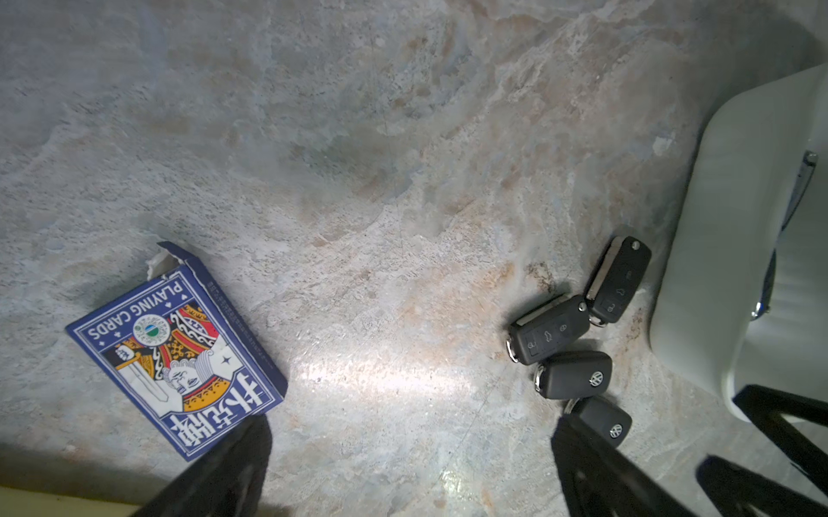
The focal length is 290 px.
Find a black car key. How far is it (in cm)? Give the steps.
Position in the image: (556, 324)
Endpoints: (508, 352), (586, 307)
Apparent size = √((586 − 508)² + (352 − 307)²) = 90 px
Actual size ≈ 6.6 cm
Distance = focal length × actual size / apparent size = 290 × 6.6 / 90 = 21.3 cm
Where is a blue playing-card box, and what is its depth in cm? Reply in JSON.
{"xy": [170, 341], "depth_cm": 14.6}
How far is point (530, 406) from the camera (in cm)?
23.8
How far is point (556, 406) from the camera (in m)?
0.24
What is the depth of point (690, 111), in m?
0.23
